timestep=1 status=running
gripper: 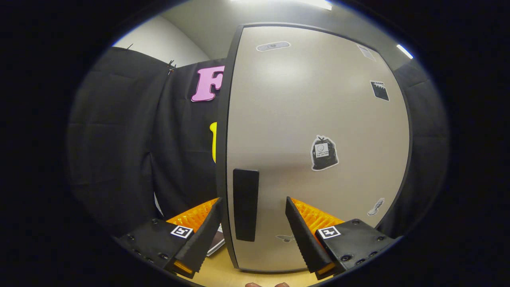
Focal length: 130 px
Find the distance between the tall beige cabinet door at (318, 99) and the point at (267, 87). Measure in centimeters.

6.9

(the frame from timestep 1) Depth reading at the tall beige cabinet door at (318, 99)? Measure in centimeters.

13.9

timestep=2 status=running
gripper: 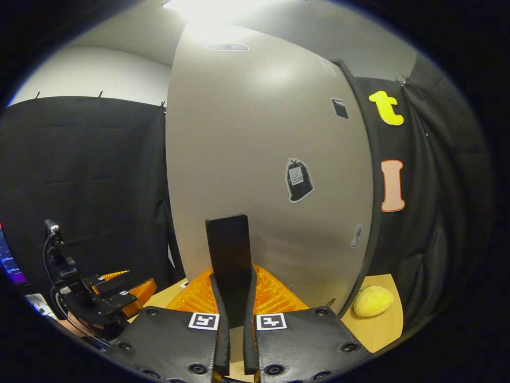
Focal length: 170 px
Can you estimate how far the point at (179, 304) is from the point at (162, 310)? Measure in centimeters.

1.9

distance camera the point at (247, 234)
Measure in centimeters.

12.4

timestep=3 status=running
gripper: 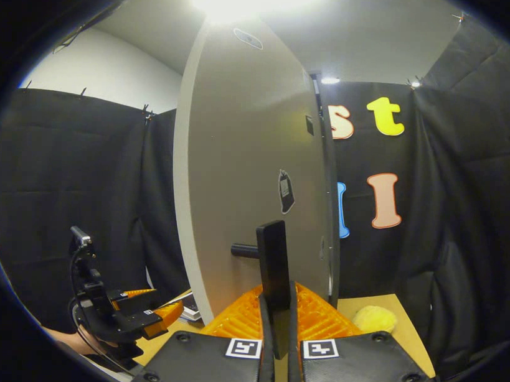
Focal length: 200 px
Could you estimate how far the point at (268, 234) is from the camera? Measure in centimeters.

10.8

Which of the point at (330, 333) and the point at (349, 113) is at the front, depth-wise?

point at (330, 333)

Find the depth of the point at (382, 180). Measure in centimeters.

51.8

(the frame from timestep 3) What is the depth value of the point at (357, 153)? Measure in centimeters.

53.8

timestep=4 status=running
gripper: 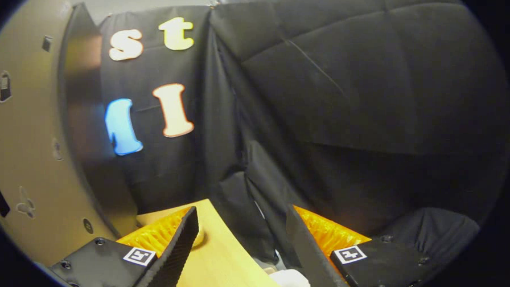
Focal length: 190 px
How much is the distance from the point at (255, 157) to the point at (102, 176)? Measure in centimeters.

58.5

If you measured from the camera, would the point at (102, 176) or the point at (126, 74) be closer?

point at (102, 176)

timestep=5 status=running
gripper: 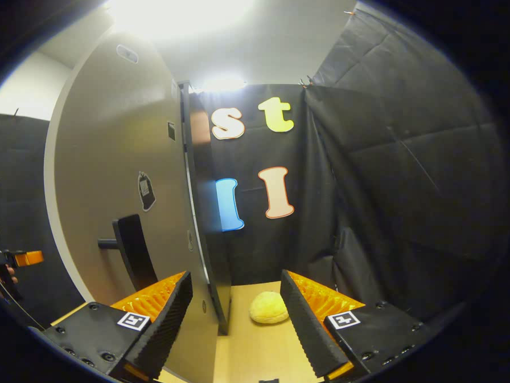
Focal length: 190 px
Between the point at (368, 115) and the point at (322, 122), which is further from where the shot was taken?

point at (322, 122)

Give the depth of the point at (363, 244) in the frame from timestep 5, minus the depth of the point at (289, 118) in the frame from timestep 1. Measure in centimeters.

47.2

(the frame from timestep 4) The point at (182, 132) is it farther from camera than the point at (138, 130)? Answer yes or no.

yes

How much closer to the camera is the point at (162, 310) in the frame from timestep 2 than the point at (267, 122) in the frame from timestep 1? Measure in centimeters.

9.2

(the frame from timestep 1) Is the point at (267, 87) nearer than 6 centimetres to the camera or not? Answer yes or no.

no

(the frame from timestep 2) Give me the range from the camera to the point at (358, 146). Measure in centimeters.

12.3

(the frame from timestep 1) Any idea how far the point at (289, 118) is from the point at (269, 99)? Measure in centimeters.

3.5

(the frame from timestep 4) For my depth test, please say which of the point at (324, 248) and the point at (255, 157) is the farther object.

point at (255, 157)

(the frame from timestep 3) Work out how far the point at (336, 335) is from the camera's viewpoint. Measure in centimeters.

6.1

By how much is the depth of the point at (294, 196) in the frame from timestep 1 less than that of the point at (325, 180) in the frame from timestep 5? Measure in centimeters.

67.5

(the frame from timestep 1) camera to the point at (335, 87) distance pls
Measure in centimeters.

13.4

